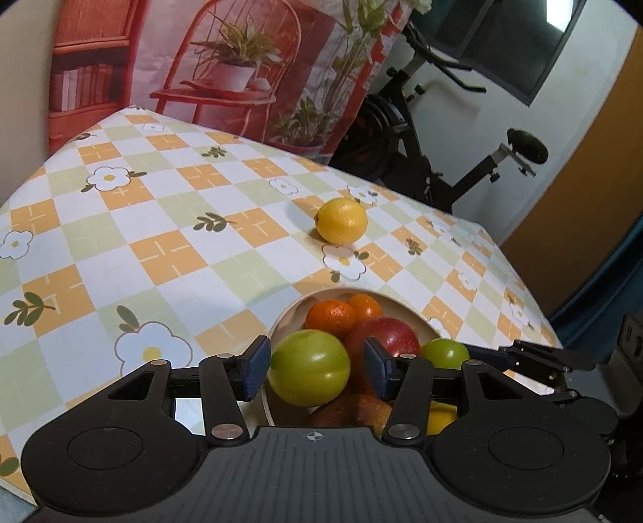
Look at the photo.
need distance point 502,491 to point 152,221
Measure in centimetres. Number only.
31.6
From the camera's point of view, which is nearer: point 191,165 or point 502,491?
point 502,491
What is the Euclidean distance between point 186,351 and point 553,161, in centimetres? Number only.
163.3
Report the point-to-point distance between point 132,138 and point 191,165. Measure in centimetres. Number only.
11.9
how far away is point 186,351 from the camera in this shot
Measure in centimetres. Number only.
19.7
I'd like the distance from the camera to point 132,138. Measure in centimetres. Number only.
35.3
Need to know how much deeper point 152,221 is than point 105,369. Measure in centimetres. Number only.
10.9
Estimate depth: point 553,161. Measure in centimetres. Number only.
105.0
